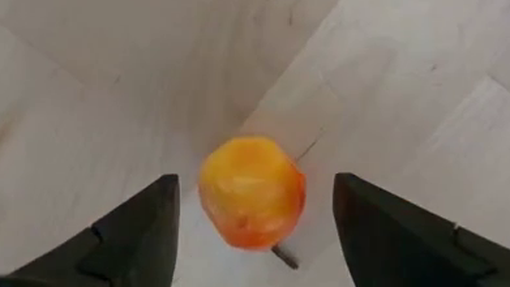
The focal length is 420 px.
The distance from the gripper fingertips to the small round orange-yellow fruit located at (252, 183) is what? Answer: 0.5 cm
